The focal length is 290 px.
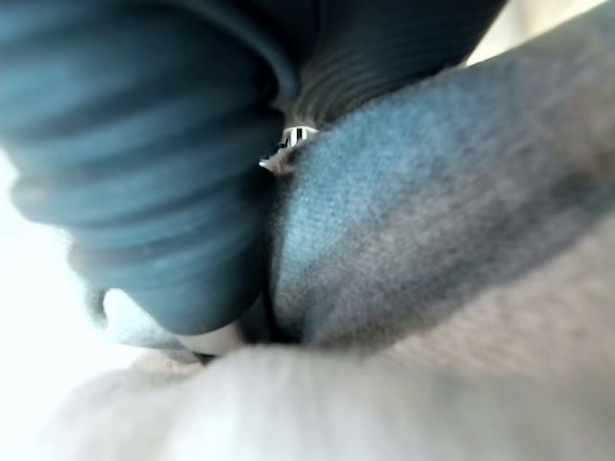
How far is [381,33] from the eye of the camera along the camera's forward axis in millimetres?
60

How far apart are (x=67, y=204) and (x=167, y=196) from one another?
0.01m

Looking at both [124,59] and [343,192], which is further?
[343,192]

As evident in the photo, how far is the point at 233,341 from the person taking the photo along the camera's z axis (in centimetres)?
6.6

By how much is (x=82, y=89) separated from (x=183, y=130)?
1.3cm

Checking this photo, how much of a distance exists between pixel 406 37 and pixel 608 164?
4.4cm

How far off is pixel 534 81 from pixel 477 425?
0.05 m

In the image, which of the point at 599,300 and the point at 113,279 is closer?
the point at 599,300

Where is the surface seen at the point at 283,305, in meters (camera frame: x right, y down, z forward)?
(-0.003, 0.014, 0.063)

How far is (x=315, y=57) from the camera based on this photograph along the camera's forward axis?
64 mm

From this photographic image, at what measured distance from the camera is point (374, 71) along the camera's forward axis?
6.8 cm

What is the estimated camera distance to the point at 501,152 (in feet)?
0.15

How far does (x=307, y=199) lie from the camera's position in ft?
0.20

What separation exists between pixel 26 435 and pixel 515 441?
5.73 inches

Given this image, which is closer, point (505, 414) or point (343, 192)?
point (505, 414)

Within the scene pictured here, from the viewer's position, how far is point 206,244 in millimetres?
53

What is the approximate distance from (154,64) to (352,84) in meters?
0.05

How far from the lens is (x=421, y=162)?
5.2 cm

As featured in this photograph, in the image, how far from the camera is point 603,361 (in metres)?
0.03

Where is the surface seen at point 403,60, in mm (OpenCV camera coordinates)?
(24, -41, 66)

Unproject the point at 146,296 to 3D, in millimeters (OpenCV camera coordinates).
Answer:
(-30, 11, 57)
